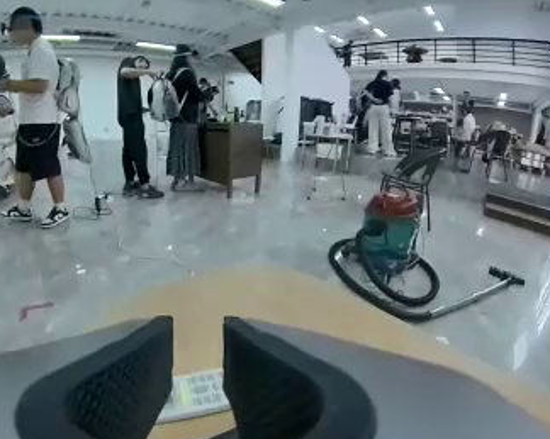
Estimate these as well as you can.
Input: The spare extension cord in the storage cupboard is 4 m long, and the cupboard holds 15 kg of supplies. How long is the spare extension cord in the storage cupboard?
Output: The spare extension cord is 4 m long.
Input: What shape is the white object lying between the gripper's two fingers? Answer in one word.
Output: Rectangular
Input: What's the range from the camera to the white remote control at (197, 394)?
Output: 0.26m
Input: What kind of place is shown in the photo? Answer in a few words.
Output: A large indoor room with a shiny floor
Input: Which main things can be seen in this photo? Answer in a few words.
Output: Vacuum cleaner, people, backpacks, chairs, desk, white remote
